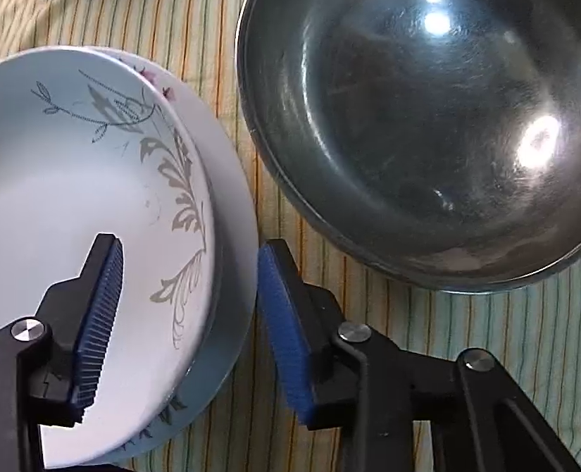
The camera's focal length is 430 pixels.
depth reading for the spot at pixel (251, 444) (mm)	177
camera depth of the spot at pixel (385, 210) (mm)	168
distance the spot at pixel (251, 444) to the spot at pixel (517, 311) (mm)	128
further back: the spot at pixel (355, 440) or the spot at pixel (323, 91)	spot at pixel (323, 91)
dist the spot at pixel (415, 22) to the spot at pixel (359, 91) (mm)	41
